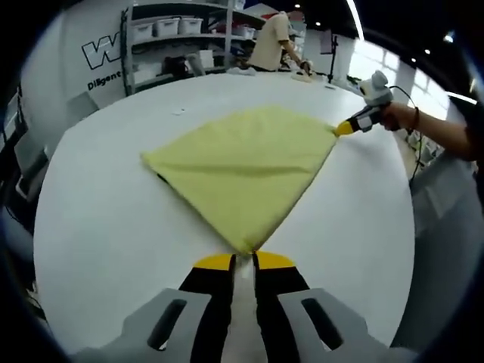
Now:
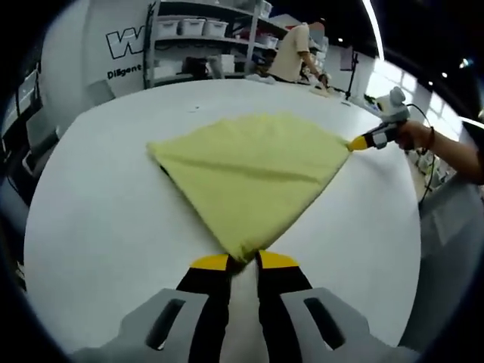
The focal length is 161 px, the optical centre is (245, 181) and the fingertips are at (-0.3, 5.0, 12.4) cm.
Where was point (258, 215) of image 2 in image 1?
[255, 212]
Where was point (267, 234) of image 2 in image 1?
[265, 227]
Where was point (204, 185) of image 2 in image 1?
[202, 188]
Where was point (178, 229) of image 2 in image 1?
[183, 232]
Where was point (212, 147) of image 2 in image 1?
[204, 150]
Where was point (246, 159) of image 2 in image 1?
[239, 159]
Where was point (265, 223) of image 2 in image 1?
[261, 217]
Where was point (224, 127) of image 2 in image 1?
[212, 128]
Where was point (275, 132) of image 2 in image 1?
[262, 127]
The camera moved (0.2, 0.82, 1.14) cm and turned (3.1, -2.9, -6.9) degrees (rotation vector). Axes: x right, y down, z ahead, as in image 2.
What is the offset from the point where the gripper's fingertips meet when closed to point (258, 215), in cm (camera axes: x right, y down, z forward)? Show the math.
Same point in image 1: (255, 212)
Lens distortion: small
With the camera's turn undone = (255, 212) rotated by (-3.1, 2.9, 6.9) degrees = (259, 223)
Shift in y = 223 - 215 = 8 px, too small to triangulate
Depth ~ 15.2 cm
Right of the camera = (x - centre x) * depth / focal length = (258 - 245) * 15.2 / 161 = 1.2 cm
Down from the camera = (y - centre y) * depth / focal length = (215 - 181) * 15.2 / 161 = 3.2 cm
From the fingertips = (right, down, depth) - fingertips = (1.2, 3.2, 15.2) - (-0.3, 5.0, 12.4) = (1.5, -1.8, 2.8) cm
If I closed now, would that point be between the fingertips? no
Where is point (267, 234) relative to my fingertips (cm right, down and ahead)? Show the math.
Same point in image 1: (265, 227)
Lens distortion: small
With the camera's turn undone = (265, 227) rotated by (-3.1, 2.9, 6.9) degrees = (267, 240)
Shift in y = 240 - 234 = 6 px, too small to triangulate
Depth ~ 13.7 cm
Right of the camera ~ 1.9 cm
Down from the camera ~ 4.7 cm
From the fingertips = (right, down, depth) - fingertips = (1.9, 4.7, 13.7) - (-0.3, 5.0, 12.4) = (2.2, -0.3, 1.3) cm
If I closed now, would that point be between the fingertips? maybe
